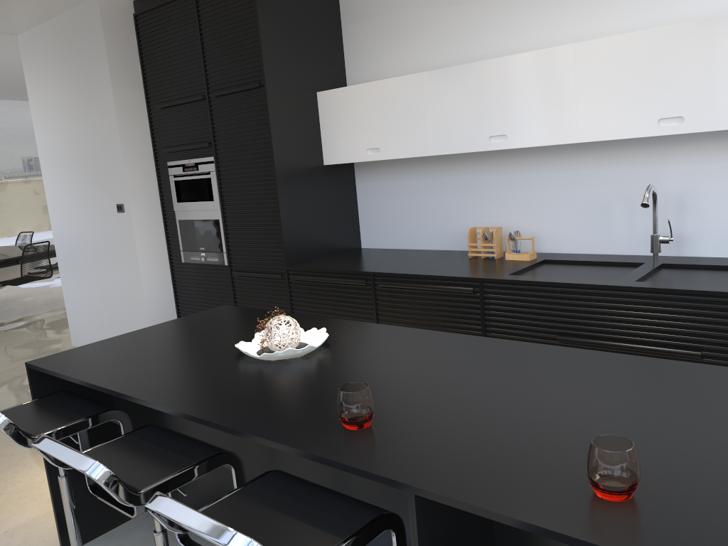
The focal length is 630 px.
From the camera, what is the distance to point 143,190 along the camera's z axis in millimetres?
5043

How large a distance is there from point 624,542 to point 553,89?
2815mm

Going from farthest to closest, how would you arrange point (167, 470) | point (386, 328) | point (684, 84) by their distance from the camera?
point (684, 84) > point (386, 328) > point (167, 470)

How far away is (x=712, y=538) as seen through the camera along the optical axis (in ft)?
3.49

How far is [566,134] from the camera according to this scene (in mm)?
3415

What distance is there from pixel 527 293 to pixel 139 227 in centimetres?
322

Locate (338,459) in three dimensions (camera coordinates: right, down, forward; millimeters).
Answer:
(-59, 434, 1465)

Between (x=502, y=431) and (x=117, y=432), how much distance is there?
77.8 inches

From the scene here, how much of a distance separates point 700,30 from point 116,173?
4.10 m

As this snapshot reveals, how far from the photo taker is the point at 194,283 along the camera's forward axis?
510 cm

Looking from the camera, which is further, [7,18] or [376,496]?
[7,18]

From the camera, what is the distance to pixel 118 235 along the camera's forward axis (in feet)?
17.0

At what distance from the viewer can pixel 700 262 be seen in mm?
3266

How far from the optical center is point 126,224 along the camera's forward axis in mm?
5043

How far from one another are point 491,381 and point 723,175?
2.22 meters

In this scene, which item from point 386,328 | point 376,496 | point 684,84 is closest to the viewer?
point 376,496

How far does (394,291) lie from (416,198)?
3.29ft

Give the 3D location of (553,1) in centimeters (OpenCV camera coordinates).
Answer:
(110, -157, 366)

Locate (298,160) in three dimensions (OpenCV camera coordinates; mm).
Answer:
(-458, -784, 4387)

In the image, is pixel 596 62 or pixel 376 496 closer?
pixel 376 496

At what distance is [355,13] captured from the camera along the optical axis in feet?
15.0

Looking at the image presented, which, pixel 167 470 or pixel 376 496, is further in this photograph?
pixel 376 496

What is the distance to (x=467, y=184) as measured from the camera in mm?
4250
